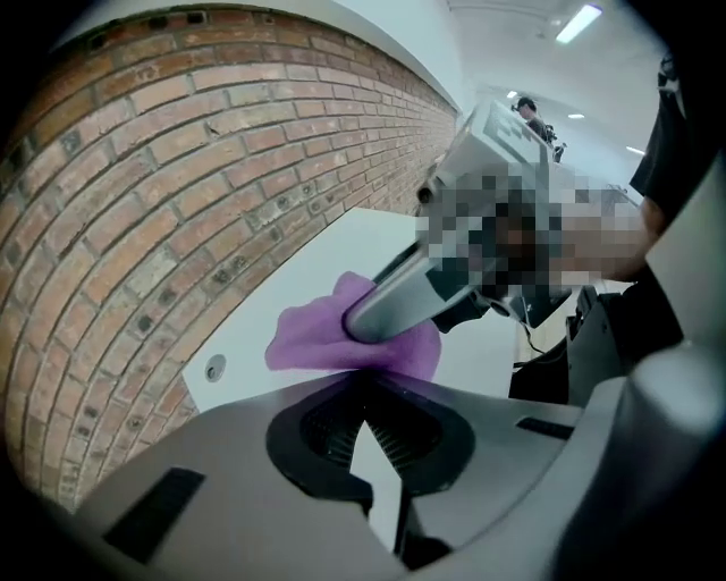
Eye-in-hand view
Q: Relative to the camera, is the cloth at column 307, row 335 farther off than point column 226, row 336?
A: Nope.
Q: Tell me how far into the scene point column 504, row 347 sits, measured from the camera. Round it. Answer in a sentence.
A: The camera is separated from point column 504, row 347 by 26 centimeters.
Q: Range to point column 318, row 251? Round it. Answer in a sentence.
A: The range from the camera to point column 318, row 251 is 51 centimeters.
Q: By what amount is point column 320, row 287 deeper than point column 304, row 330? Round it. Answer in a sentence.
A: From the camera, point column 320, row 287 is more distant than point column 304, row 330 by 30 centimeters.
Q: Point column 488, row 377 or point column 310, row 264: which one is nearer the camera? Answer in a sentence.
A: Of point column 488, row 377 and point column 310, row 264, the camera is closer to point column 488, row 377.
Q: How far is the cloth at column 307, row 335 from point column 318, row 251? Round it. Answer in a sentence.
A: Measured point to point, the cloth at column 307, row 335 and point column 318, row 251 are 44 centimeters apart.
